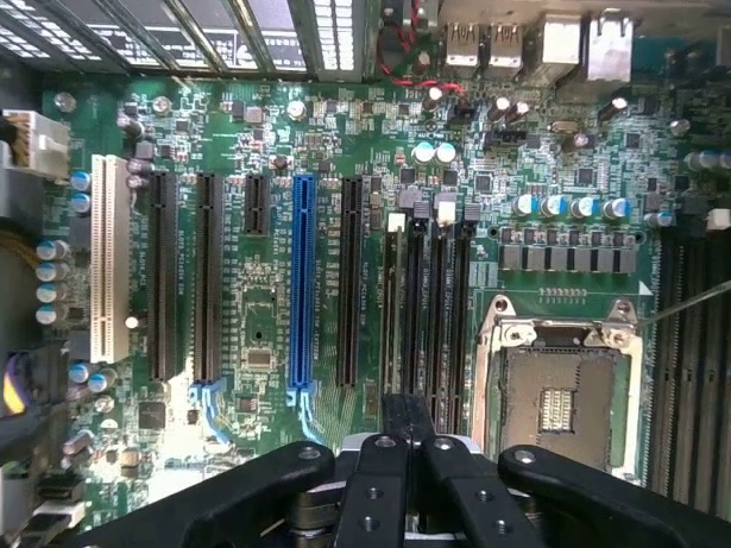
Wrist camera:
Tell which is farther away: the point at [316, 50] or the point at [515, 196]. point at [515, 196]
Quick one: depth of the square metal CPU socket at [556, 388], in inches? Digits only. 8.2
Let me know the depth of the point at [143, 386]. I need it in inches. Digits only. 8.0
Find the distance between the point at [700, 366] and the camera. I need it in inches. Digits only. 8.3
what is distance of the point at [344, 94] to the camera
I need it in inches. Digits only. 8.0
